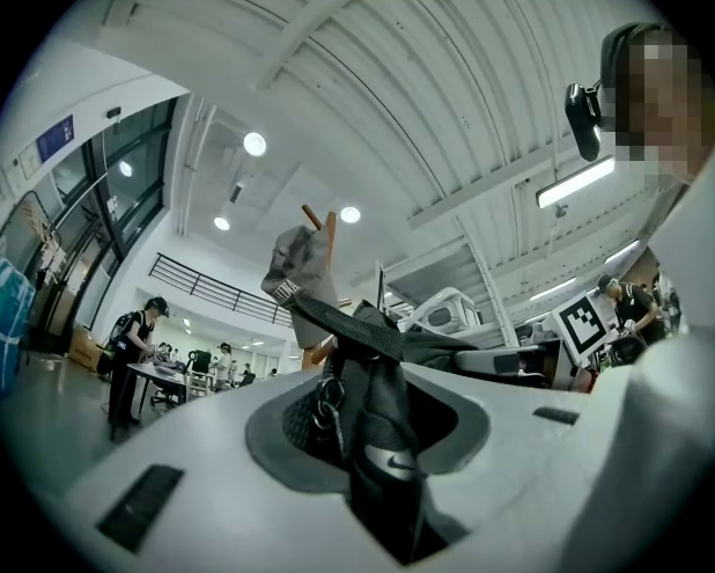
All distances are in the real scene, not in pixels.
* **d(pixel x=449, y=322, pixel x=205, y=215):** 630.1 centimeters.
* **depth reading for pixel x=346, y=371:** 9.7 centimeters.
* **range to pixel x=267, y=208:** 420.3 centimeters.
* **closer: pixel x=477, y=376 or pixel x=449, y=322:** Pixel x=477, y=376.
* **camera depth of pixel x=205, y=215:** 397.7 centimeters.
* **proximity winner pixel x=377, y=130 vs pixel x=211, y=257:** Pixel x=377, y=130.
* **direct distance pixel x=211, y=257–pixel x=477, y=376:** 634.2 centimeters.
